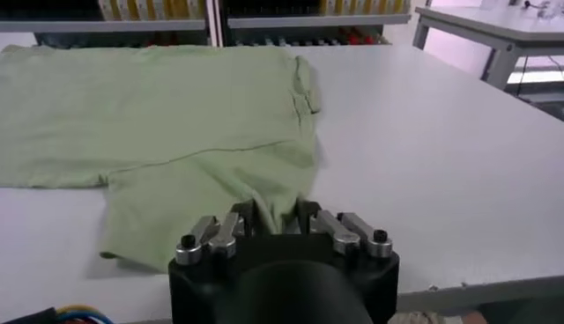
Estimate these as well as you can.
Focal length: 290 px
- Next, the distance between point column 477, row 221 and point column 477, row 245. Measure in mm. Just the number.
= 29
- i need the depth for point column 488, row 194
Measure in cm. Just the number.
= 29.9
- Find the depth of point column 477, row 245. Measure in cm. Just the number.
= 24.9
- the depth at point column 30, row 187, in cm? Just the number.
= 28.6
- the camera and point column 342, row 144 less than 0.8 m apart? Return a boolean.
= true
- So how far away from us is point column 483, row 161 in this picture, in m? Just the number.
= 0.343
